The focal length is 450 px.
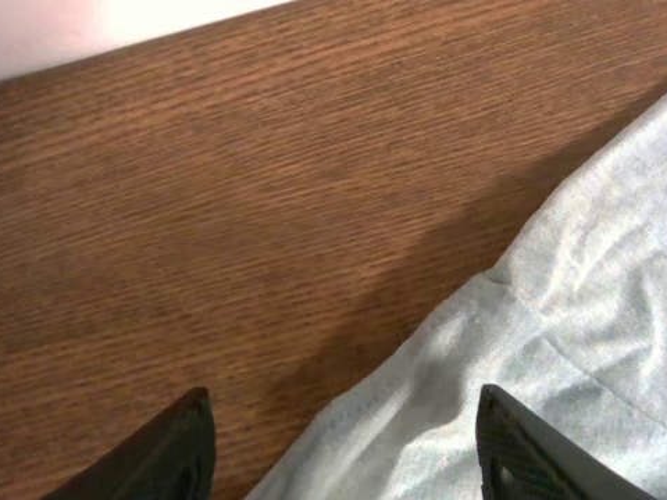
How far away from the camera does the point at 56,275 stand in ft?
0.42

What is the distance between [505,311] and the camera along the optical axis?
0.12 metres

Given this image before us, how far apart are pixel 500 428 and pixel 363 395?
43mm

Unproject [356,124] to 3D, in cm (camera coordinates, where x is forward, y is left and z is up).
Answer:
(13.2, -0.7, 3.7)

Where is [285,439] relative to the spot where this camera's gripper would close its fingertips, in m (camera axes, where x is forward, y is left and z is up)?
(0.021, 0.015, -0.015)

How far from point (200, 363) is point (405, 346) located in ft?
0.18

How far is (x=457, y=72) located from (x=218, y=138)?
74 mm

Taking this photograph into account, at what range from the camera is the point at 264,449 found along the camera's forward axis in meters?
0.12

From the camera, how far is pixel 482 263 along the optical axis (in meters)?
0.12

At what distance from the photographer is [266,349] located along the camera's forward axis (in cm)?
12.1

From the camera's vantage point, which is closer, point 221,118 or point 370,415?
point 370,415

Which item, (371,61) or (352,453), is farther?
(371,61)

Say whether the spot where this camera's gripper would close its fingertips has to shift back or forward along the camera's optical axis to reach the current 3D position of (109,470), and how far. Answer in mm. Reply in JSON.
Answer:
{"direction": "back", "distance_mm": 32}

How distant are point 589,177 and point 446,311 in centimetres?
5.6

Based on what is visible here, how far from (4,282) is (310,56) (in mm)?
109

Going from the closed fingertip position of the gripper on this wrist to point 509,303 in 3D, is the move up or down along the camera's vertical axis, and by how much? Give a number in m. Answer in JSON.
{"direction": "up", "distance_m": 0.020}

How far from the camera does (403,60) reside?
13.6 cm

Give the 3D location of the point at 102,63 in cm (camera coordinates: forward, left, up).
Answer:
(14.0, 7.1, 5.7)

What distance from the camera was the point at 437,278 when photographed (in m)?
0.12

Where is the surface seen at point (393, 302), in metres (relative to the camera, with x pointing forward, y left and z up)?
(0.121, -0.016, -0.014)

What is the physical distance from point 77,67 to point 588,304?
0.16 m

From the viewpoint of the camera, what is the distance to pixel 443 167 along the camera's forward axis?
5.05 inches

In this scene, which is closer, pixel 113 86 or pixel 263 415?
pixel 263 415

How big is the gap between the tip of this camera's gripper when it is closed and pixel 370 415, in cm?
2.2

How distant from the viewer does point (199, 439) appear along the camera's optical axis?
8.7 cm
